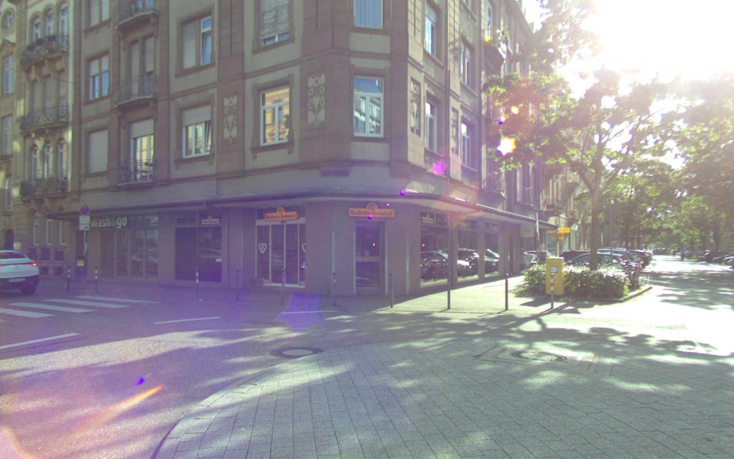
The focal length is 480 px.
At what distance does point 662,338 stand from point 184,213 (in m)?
16.1

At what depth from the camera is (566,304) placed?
14511 millimetres

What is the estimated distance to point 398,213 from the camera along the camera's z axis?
616 inches

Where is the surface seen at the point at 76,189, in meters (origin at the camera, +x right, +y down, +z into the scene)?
(-14.42, -1.95, 22.57)

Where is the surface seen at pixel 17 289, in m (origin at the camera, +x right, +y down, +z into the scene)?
(-11.55, 1.94, 14.84)

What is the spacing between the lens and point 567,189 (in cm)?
4815

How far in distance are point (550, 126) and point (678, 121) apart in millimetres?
4298

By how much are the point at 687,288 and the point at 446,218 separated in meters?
11.5

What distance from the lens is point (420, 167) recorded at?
1653cm

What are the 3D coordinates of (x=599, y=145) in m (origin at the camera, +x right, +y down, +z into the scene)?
(9.49, -3.33, 20.47)

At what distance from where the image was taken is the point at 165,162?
63.0ft

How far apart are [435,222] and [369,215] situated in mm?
3444

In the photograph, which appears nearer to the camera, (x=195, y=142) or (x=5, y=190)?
(x=195, y=142)

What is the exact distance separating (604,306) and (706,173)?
28532mm

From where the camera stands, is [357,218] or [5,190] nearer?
[357,218]

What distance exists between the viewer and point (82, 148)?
22.7 meters

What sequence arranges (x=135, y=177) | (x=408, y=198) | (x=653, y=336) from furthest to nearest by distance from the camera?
(x=135, y=177) > (x=408, y=198) > (x=653, y=336)

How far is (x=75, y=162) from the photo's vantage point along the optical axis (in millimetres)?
22693

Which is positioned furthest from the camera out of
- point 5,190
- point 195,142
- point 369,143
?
point 5,190

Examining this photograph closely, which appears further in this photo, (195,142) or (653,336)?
(195,142)

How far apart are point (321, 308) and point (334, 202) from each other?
3.90 m

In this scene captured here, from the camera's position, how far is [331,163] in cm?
1512

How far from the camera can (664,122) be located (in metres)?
16.4
